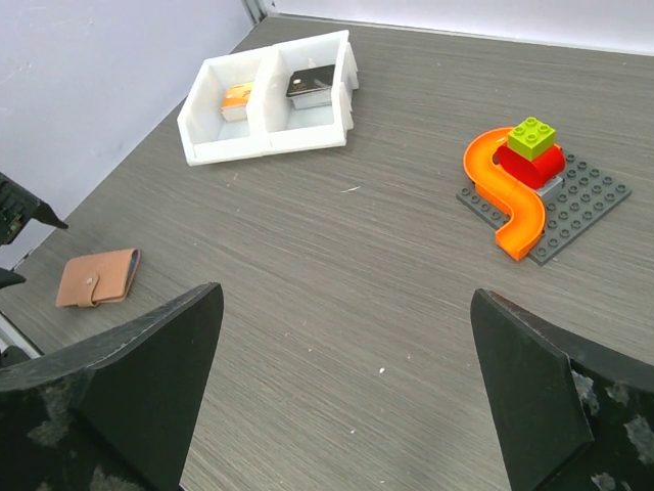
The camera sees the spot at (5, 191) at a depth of fifty centimetres.
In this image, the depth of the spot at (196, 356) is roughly thirteen centimetres.
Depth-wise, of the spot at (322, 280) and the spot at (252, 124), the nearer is the spot at (322, 280).
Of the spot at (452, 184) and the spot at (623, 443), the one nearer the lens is the spot at (623, 443).
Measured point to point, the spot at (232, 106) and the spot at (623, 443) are seventy-one centimetres apart.
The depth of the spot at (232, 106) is seventy-one centimetres.
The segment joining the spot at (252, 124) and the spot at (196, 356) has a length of fifty-two centimetres.
